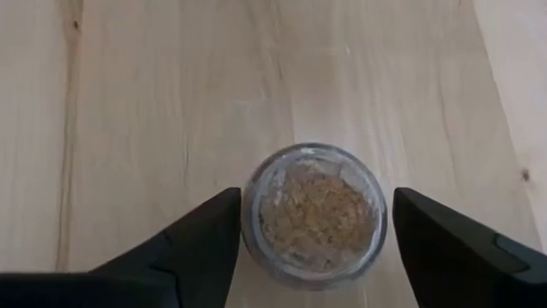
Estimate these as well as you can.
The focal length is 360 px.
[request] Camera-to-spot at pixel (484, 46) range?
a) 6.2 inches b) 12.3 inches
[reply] a)
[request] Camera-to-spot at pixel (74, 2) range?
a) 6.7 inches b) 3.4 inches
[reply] a)
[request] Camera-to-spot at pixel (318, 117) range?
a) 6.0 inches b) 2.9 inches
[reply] a)
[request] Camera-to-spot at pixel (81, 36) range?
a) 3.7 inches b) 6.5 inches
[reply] b)
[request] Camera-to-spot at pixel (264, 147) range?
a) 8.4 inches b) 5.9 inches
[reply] b)
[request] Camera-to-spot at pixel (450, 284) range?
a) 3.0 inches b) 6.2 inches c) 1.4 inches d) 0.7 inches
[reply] a)
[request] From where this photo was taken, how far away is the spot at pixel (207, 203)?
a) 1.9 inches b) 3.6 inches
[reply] b)
